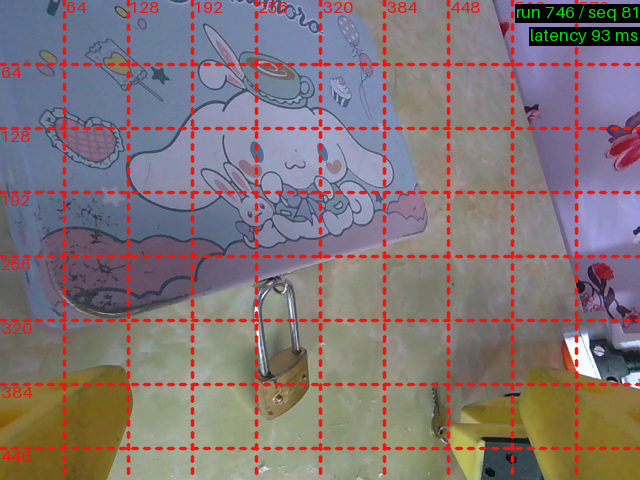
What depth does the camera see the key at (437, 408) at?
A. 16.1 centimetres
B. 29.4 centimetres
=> B
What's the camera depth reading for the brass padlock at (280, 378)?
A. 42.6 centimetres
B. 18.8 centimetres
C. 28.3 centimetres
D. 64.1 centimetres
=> B
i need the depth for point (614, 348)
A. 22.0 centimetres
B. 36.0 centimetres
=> A
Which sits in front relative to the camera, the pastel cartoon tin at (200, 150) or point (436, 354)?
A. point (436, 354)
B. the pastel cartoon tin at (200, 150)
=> B
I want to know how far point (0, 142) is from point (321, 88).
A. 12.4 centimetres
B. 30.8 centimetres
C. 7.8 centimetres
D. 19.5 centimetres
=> A
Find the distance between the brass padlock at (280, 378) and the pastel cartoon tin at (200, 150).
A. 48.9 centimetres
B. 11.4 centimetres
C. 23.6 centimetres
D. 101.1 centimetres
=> B
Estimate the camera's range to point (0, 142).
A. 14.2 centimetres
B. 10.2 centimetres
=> B
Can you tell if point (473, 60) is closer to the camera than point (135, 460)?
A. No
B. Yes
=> A
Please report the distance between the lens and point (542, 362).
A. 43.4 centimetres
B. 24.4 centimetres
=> A
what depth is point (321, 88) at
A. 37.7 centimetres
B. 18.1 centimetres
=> B
